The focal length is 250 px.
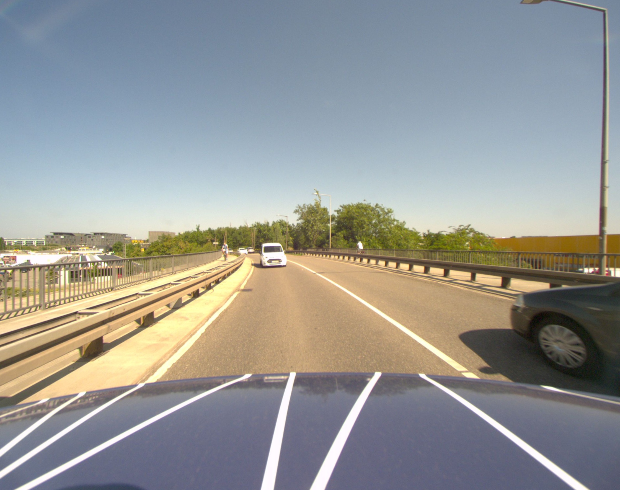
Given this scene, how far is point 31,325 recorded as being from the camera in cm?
458

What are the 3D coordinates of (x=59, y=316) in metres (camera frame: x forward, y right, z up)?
(5.22, -5.56, -1.58)

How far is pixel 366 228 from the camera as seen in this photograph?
3577 cm

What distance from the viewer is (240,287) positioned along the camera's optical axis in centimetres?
1002

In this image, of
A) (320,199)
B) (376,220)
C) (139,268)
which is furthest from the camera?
(320,199)

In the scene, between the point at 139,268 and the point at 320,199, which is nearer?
the point at 139,268

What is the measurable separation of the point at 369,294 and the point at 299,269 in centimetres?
934

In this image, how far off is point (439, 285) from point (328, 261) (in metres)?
14.1

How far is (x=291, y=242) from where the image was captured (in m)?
66.8

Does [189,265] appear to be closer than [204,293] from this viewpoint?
No

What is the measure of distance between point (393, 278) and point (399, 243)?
1076 inches

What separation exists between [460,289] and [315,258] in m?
20.1

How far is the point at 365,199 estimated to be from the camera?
38.7m

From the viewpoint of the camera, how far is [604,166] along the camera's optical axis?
324 inches

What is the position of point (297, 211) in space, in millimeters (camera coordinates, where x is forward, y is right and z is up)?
(47719, -2480, 6391)

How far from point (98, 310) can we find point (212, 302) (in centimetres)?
267

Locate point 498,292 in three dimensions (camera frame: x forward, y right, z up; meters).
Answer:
(7.94, 5.62, -1.43)

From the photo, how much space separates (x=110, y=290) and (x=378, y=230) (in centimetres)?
3316

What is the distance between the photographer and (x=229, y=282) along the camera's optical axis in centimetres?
1090

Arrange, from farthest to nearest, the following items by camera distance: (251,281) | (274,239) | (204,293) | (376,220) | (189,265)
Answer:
1. (274,239)
2. (376,220)
3. (189,265)
4. (251,281)
5. (204,293)

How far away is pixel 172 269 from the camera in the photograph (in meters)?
11.9

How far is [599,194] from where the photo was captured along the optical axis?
8.20 meters
